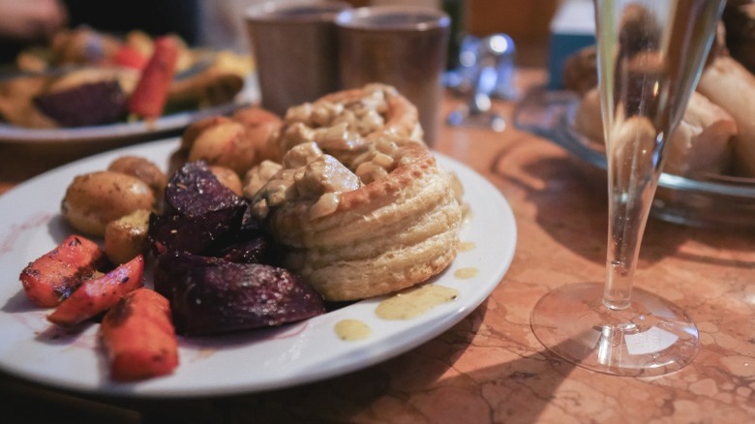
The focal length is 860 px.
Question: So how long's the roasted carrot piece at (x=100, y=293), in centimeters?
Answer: 4.5 cm

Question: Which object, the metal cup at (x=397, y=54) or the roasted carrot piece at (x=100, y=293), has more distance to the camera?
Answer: The metal cup

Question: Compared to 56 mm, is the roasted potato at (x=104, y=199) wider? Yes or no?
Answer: No

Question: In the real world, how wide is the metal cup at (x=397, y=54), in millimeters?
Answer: 78 mm

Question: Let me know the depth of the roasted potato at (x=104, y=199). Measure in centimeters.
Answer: 44.3 cm

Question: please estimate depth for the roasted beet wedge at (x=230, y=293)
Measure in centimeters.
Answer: 34.8 cm

